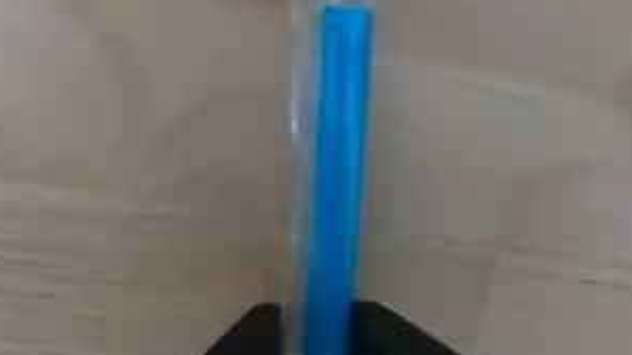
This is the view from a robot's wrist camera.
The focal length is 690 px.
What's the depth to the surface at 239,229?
The scene depth at the surface at 239,229 is 11.0 centimeters.
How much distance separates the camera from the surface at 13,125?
The z-distance from the camera to the surface at 13,125 is 10.0 centimeters.
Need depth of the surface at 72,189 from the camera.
In camera coordinates, the surface at 72,189 has a depth of 10.4 centimeters.
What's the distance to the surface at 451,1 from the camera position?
The range from the camera to the surface at 451,1 is 10.7 centimeters.
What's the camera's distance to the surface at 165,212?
As far as I can tell, the surface at 165,212 is 10.8 centimeters from the camera.
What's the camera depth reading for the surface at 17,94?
From where the picture was taken, the surface at 17,94 is about 9.9 centimeters away.
